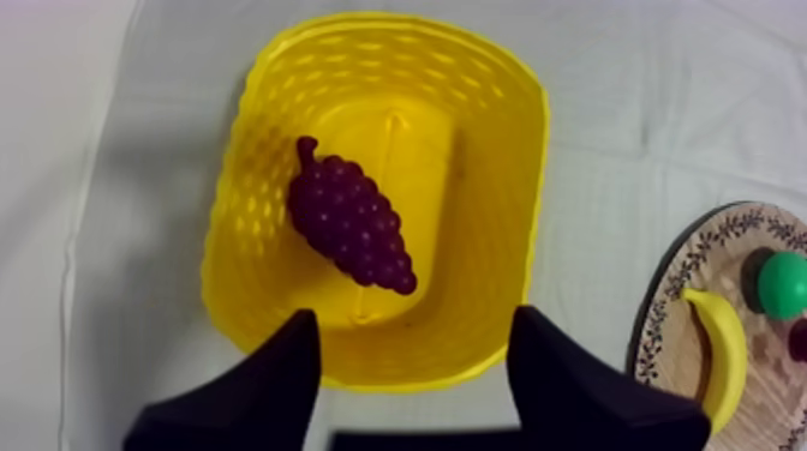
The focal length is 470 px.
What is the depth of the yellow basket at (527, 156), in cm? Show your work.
Physical size ≈ 19.0 cm
Opposite edges: (220, 175), (536, 230)
Apparent size = √((536 − 220)² + (230 − 175)²) = 321 px
Distance from the camera = focal length × physical size / apparent size = 470 × 19.0 / 321 = 27.8 cm
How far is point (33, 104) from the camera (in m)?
0.29
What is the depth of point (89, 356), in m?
0.35
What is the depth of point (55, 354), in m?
0.35
